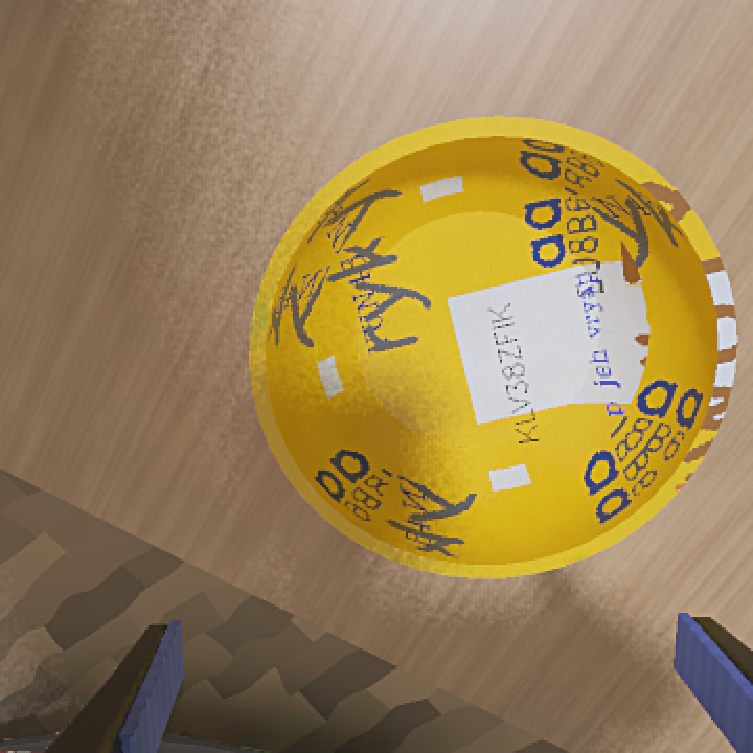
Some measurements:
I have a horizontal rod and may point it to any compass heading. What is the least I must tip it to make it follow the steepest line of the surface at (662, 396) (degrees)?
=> 61
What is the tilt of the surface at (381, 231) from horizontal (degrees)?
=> 42
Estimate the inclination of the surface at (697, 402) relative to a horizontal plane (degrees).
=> 83
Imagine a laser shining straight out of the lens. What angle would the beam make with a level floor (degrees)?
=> 72
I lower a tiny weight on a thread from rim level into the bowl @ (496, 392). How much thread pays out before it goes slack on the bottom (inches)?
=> 1.0
